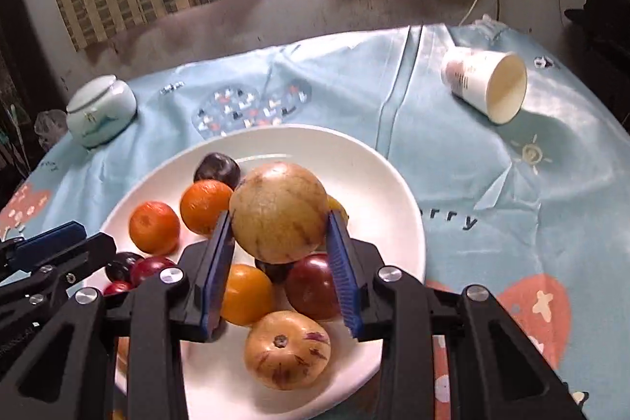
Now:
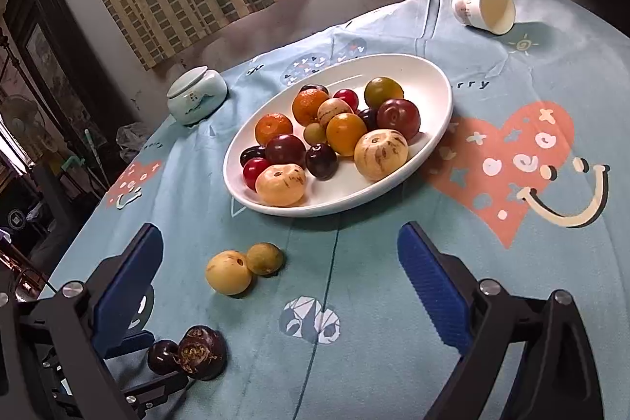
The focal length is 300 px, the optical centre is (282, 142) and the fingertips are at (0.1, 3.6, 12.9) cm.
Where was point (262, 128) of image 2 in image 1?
[138, 222]
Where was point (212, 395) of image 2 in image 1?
out of view
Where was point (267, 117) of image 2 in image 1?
[148, 206]
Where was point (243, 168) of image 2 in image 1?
[107, 281]
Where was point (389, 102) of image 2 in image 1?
[309, 261]
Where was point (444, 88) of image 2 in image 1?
[412, 221]
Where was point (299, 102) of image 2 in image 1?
[189, 201]
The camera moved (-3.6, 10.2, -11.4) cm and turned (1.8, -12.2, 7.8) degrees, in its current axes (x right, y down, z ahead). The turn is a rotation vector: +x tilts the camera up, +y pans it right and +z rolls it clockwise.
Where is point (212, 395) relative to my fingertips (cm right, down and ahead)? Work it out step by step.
Match in image 1: out of view, so can't triangulate
Depth by eye ≈ 15.2 cm
Right of the camera ≈ -4.9 cm
Down from the camera ≈ 18.0 cm
Offset = (right, down, depth) - fingertips = (-4.9, 18.0, 15.2) - (0.1, 3.6, 12.9) = (-5.0, 14.4, 2.3) cm
Would the fingertips close on that exact spot? no
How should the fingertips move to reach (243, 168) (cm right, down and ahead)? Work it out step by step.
Match in image 1: (107, 281)
Lens distortion: too large to triangulate
Depth by eye ≈ 32.7 cm
Right of the camera = (x - centre x) × depth / focal length = (243 - 282) × 32.7 / 300 = -4.3 cm
Down from the camera = (y - centre y) × depth / focal length = (168 - 142) × 32.7 / 300 = 2.8 cm
Offset = (right, down, depth) - fingertips = (-4.3, 2.8, 32.7) - (0.1, 3.6, 12.9) = (-4.4, -0.8, 19.8) cm
Would the fingertips close on that exact spot? no
